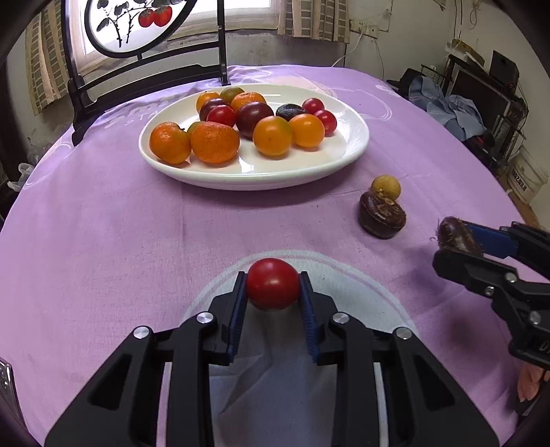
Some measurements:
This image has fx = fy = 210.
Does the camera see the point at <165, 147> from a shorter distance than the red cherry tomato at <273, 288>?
Nope.
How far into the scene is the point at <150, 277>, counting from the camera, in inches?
5.0 in, roughly.
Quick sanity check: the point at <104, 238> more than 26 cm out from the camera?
Nope.
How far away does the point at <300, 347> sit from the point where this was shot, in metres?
About 0.106 m from the camera.
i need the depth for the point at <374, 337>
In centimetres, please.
Estimated at 7.1 cm.
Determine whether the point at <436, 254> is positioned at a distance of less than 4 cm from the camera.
Nope.
